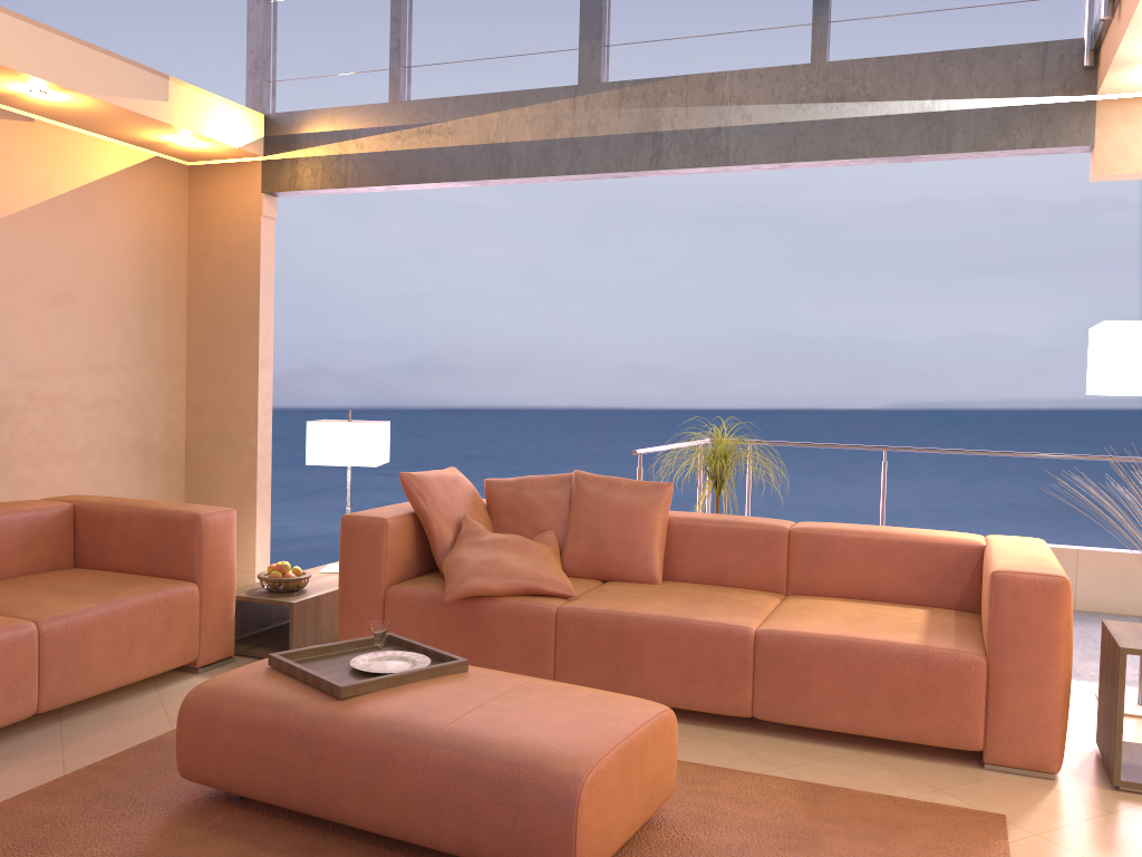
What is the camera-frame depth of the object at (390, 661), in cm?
297.2
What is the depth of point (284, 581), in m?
4.413
